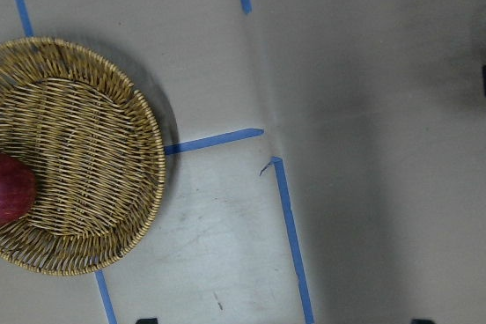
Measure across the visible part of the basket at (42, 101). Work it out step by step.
Actual size ~ 24.5 cm
Opposite edges: (61, 40), (61, 275)
Apparent size = 275 - 40 = 235 px
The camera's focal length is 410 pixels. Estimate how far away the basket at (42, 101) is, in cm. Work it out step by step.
Depth = focal length * actual size / apparent size = 410 * 24.5 / 235 = 42.7 cm
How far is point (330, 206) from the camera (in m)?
0.45
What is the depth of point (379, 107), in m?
0.42
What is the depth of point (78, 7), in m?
0.43
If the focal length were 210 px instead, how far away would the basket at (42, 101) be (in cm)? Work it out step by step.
Depth = focal length * actual size / apparent size = 210 * 24.5 / 235 = 21.9 cm
